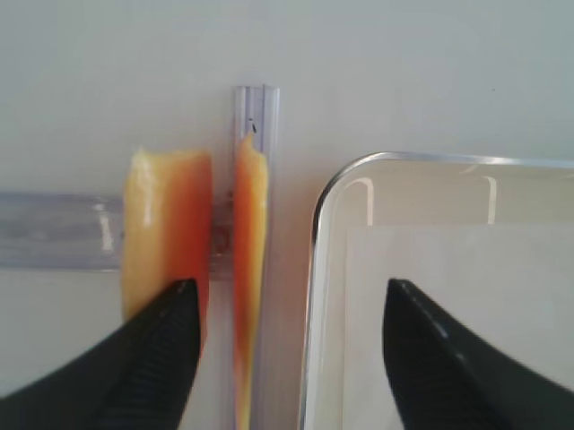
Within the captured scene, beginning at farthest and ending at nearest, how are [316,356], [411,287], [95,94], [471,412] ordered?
[316,356]
[95,94]
[411,287]
[471,412]

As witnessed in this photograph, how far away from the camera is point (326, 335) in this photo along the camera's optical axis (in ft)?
0.701

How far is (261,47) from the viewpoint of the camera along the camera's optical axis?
0.187m

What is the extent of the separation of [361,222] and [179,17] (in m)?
0.119

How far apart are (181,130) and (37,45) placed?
0.067 m

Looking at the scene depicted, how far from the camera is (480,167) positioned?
20.2 centimetres

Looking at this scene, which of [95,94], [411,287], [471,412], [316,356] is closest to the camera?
[471,412]

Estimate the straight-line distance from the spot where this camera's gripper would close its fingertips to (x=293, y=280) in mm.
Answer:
88

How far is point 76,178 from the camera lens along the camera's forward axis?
19.4 centimetres

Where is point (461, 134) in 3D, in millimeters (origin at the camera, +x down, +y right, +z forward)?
(-27, 77, 198)

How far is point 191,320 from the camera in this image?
110 millimetres

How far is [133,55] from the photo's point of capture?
18.6cm

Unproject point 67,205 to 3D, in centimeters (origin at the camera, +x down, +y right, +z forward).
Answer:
(0.4, -9.8, 19.6)

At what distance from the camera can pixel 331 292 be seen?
0.210m

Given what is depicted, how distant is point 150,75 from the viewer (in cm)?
18.7

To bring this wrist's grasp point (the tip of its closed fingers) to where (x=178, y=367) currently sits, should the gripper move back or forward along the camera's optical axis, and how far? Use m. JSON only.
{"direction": "back", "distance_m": 0.020}

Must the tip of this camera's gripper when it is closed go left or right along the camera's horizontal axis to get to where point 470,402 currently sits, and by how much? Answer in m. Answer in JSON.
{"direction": "right", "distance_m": 0.027}

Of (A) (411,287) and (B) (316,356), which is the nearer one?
(A) (411,287)

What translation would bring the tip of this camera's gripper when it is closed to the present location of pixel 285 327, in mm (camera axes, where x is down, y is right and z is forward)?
(36, -2, 92)

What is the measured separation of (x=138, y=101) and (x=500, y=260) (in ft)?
0.598

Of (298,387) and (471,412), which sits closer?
(471,412)

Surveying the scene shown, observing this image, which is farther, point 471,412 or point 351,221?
point 351,221

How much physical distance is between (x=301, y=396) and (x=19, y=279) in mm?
143

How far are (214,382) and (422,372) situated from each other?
15.3 centimetres

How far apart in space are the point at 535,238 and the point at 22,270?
0.784 ft

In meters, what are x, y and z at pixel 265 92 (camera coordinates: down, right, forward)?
(-0.045, -0.010, 0.190)

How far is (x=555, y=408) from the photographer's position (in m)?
0.062
